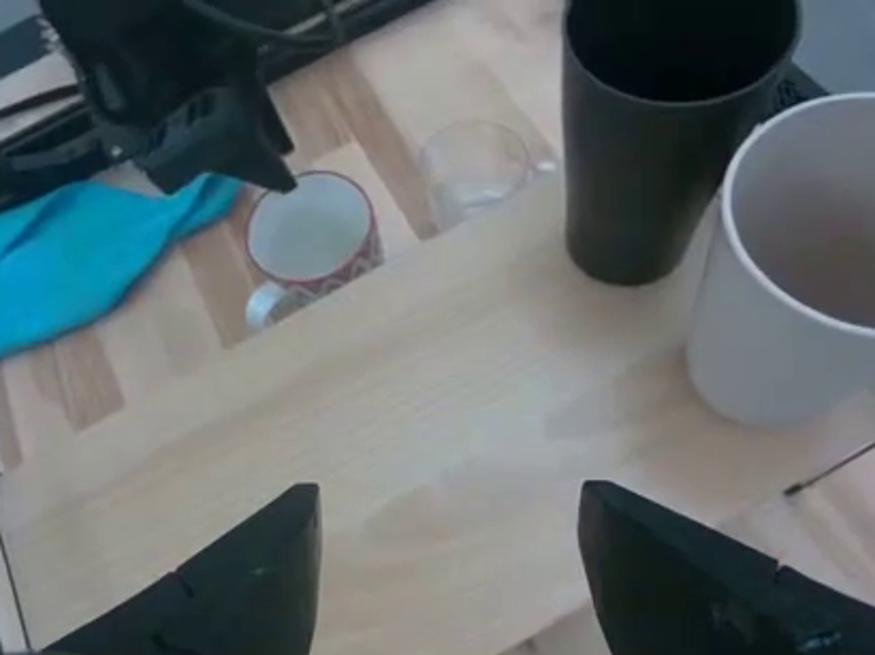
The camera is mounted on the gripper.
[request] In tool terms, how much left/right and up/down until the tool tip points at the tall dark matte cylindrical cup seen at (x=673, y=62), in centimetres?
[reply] 10.4 cm to the right; 8.1 cm up
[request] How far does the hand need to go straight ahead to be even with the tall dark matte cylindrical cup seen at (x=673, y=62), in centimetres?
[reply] Around 20.9 cm
